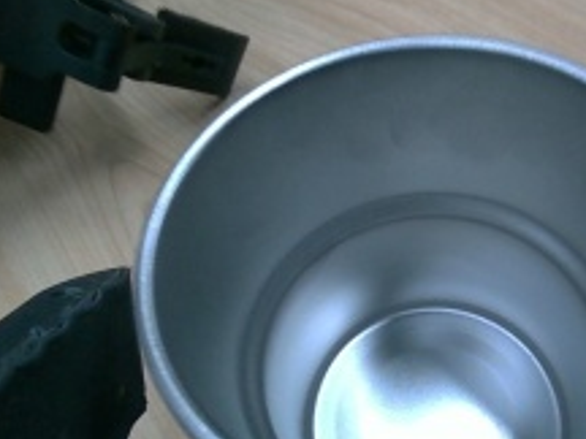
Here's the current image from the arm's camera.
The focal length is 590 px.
> Would you say the surface at (x=481, y=169) is behind the shiny steel cup at pixel (x=430, y=331), depth-wise, from the camera's view? Reply YES or NO.
NO
> Would you say the surface at (x=516, y=340) is behind the surface at (x=554, y=107), depth-wise, from the camera's view? Reply YES or NO.
YES
> Would you say the surface at (x=362, y=418) is behind the surface at (x=120, y=42), depth-wise, from the camera's view? Reply YES or NO.
NO
> Would you say the surface at (x=185, y=345) is behind the surface at (x=554, y=237), depth-wise, from the camera's view? Reply YES or NO.
NO
> what's the real distance the shiny steel cup at pixel (x=430, y=331) to the surface at (x=554, y=107)
Approximately 7.3 cm
> Kindly provide the distance between the surface at (x=120, y=42) and the surface at (x=554, y=237).
Approximately 12.9 cm
> If I drew a straight line from the surface at (x=362, y=418) to the surface at (x=481, y=169), how long would it be?
Approximately 6.9 cm
> Find the distance between the surface at (x=516, y=340) and the surface at (x=185, y=345).
Approximately 9.4 cm
